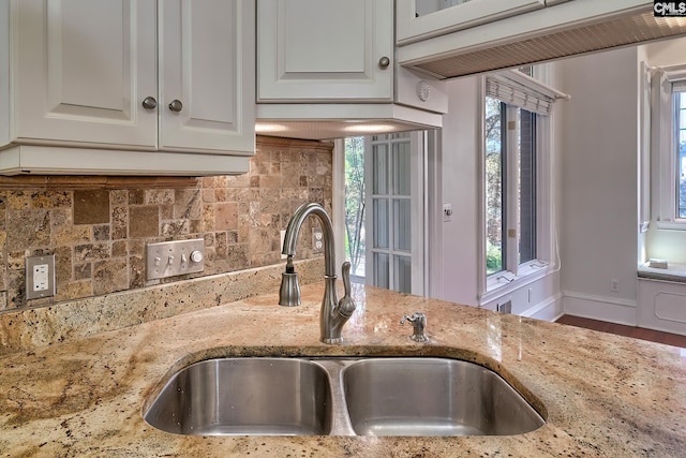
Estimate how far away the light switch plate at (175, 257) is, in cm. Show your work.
Edge pixels: (146, 262), (204, 256)
Real span ~ 18.9 cm
Span in the image = sqrt((204 - 146)**2 + (262 - 256)**2) = 58 px
Focal length ~ 440 px
Distance = focal length * real span / span in the image = 440 * 18.9 / 58 = 143.4 cm
